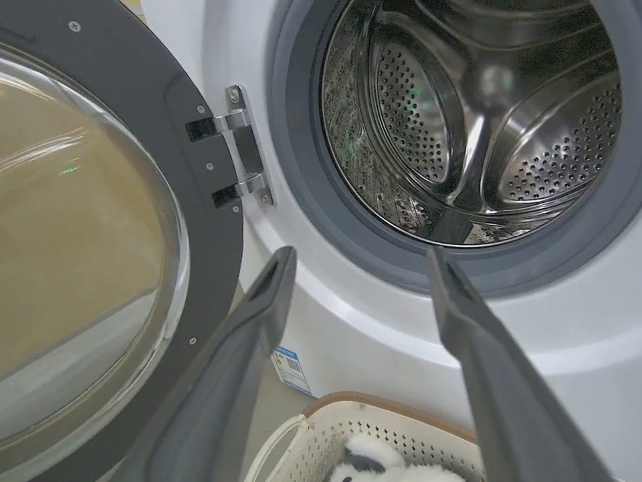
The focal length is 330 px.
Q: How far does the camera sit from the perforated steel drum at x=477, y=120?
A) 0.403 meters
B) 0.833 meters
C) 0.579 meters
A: C) 0.579 meters
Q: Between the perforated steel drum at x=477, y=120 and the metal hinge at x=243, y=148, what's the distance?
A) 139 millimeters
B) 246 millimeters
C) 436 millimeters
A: C) 436 millimeters
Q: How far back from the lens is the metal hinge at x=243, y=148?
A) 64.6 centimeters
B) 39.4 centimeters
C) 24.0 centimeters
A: B) 39.4 centimeters
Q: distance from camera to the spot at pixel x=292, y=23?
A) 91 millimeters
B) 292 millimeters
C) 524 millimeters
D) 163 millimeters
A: B) 292 millimeters
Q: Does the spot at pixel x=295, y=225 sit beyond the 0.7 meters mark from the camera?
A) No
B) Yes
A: A) No
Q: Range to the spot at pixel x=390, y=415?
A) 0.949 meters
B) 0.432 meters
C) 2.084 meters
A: B) 0.432 meters
